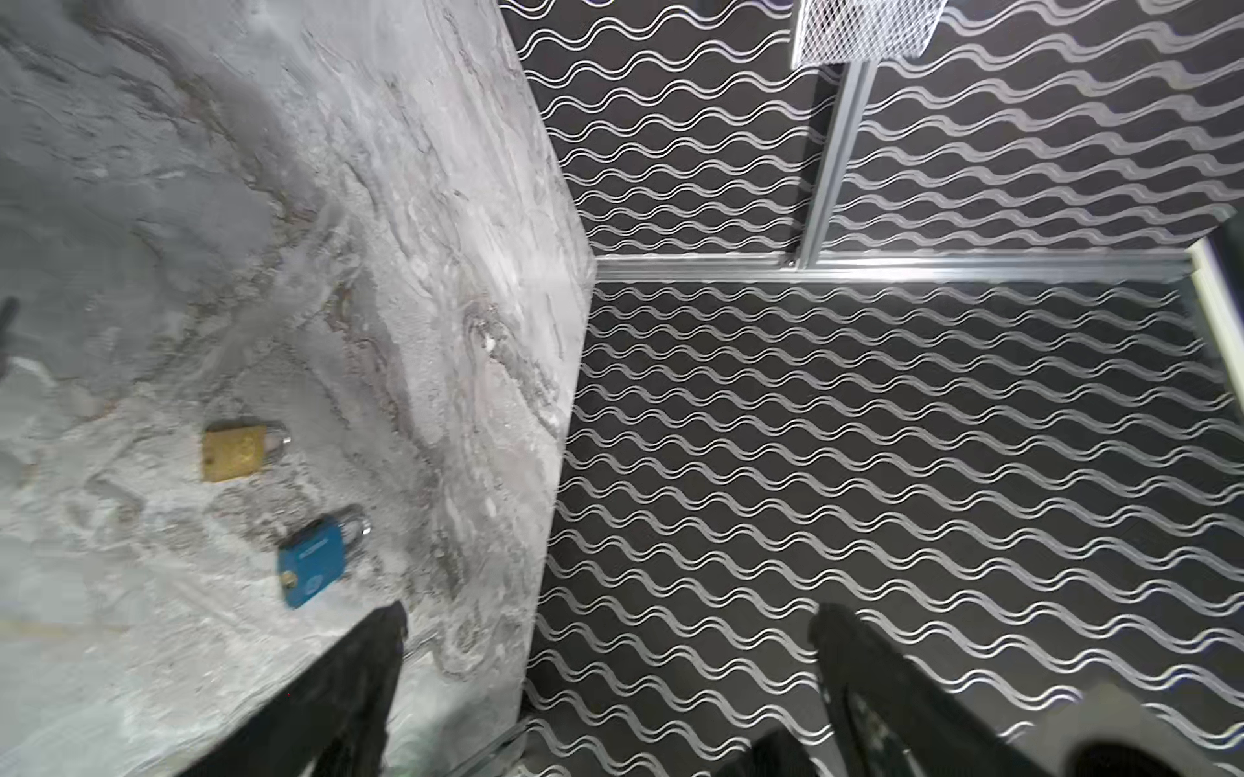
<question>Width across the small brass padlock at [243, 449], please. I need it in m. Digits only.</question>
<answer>0.024</answer>
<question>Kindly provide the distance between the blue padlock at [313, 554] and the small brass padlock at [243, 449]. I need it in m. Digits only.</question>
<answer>0.080</answer>
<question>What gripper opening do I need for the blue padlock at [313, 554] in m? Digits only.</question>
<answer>0.039</answer>
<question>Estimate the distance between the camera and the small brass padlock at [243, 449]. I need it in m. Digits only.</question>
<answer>0.230</answer>
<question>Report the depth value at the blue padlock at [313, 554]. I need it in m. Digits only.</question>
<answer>0.271</answer>
